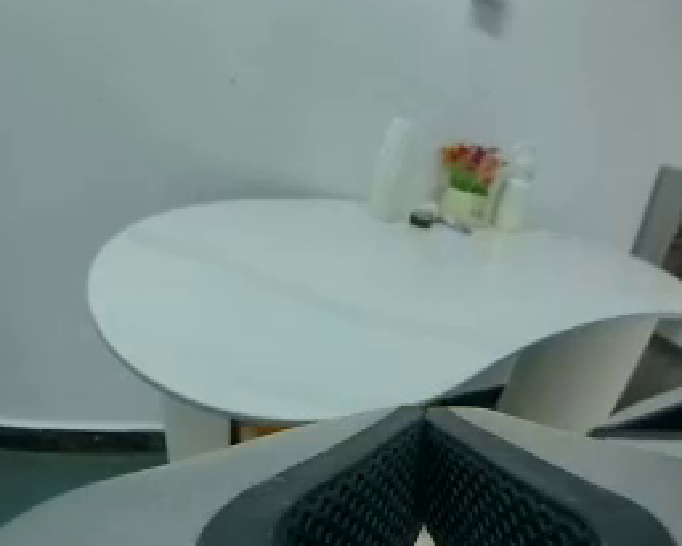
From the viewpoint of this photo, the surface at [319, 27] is 719 millimetres away.
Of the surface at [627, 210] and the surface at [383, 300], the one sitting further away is the surface at [627, 210].
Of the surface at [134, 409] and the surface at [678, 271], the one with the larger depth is the surface at [678, 271].
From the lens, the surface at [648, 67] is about 975 millimetres away.
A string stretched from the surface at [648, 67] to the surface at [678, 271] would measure 875 millimetres.
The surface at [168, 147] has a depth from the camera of 747 millimetres.
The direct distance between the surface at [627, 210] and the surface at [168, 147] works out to 1451 millimetres.
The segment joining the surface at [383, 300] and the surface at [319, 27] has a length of 569 millimetres.
